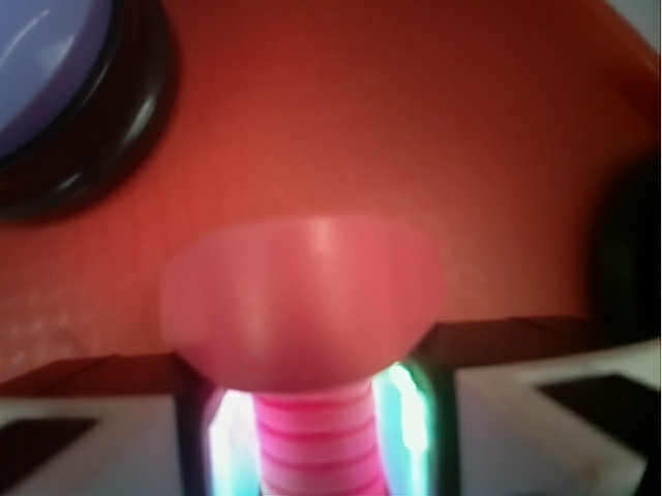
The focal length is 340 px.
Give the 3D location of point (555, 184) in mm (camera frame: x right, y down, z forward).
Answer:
(81, -23, 110)

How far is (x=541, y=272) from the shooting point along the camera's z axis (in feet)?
0.35

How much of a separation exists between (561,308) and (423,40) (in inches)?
3.98

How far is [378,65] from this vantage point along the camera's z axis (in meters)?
0.11

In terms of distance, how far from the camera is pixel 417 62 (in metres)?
0.11

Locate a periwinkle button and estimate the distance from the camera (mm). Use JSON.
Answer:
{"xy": [42, 61], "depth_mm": 75}

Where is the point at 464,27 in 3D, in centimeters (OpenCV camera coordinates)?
(5.4, -8.1, 11.6)

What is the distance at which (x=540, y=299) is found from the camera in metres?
0.10

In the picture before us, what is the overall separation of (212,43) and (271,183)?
0.176ft

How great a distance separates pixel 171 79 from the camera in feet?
0.36

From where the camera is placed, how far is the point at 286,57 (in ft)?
0.37

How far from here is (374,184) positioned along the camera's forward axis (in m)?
0.11

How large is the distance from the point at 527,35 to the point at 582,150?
4.7 cm

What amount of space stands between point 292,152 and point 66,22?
0.224ft

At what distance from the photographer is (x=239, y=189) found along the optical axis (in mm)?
106
